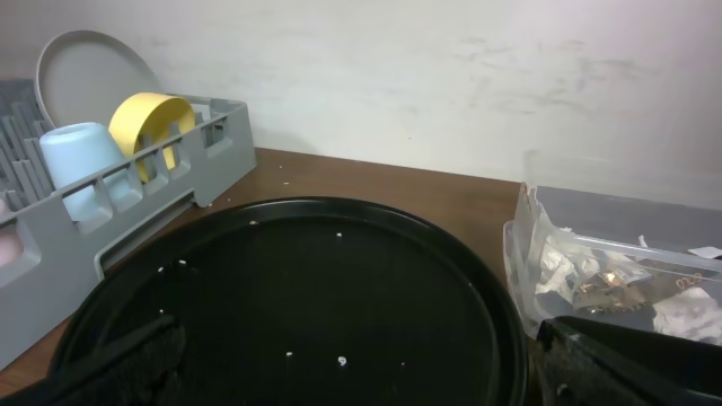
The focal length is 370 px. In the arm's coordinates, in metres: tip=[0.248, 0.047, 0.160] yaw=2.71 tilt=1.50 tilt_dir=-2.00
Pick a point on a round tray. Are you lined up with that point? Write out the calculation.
Round tray: pixel (342, 309)
Where the gripper would land if it went straight down: below the image
Gap right in the image ≈ -0.010 m
Gap up in the image ≈ 0.176 m
Image right, in the arm's axes = (cos(yaw), sin(yaw)) = (cos(2.71), sin(2.71)) = (-0.908, 0.418)
Image up, in the arm's axes = (-sin(yaw), cos(yaw)) = (-0.418, -0.908)
Move = gap right × image right + gap up × image up = -0.010 × (-0.908, 0.418) + 0.176 × (-0.418, -0.908) = (-0.064, -0.164) m
New position = tip + move = (0.248, 0.047) + (-0.064, -0.164) = (0.184, -0.117) m
Length of the move = √((-0.064)² + (-0.164)²) = 0.176 m
Lined up (within 0.02 m)? 0.176 ≥ 0.02, so no
